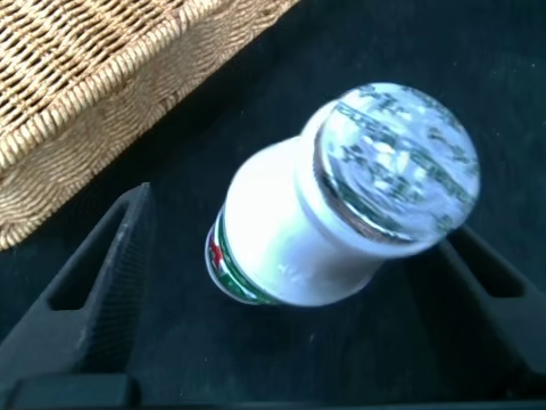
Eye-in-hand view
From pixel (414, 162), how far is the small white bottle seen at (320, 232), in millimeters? around 23 millimeters
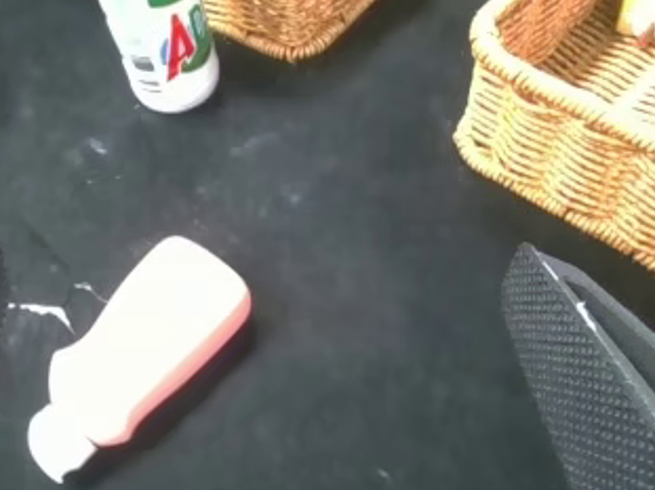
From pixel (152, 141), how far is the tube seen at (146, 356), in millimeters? around 144 millimeters
